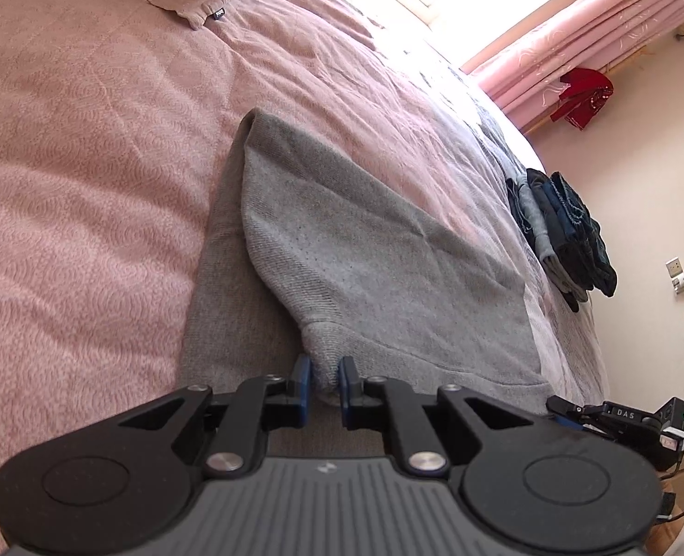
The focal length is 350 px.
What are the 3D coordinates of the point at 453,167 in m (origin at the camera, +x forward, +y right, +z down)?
(0.568, 0.197, -0.194)

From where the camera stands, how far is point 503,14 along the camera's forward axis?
1405mm

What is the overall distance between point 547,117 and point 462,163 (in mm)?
1725

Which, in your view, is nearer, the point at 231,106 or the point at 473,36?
the point at 231,106

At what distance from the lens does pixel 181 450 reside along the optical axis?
6.5 cm

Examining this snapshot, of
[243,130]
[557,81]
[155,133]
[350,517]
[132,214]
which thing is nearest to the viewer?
[350,517]

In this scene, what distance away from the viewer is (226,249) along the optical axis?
0.209 m

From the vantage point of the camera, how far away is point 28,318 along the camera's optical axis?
0.113m

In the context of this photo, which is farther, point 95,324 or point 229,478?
point 95,324

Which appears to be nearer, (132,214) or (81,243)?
(81,243)

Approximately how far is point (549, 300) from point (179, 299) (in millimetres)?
689

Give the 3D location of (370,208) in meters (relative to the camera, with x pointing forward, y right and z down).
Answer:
(0.288, 0.024, -0.059)

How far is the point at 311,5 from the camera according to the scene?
54.4cm

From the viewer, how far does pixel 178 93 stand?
0.806 ft

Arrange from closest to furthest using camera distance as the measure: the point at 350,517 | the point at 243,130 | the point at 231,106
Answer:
1. the point at 350,517
2. the point at 243,130
3. the point at 231,106

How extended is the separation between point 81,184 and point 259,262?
13.2 centimetres

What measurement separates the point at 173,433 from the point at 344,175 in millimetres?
247

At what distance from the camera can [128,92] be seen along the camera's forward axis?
0.674ft

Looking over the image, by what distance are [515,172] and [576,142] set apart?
1462 millimetres

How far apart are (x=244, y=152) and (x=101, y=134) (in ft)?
0.365

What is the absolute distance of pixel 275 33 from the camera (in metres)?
0.406

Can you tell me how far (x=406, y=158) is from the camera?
0.420 metres

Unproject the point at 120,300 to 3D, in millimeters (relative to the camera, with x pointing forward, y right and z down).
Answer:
(160, -119, 12)
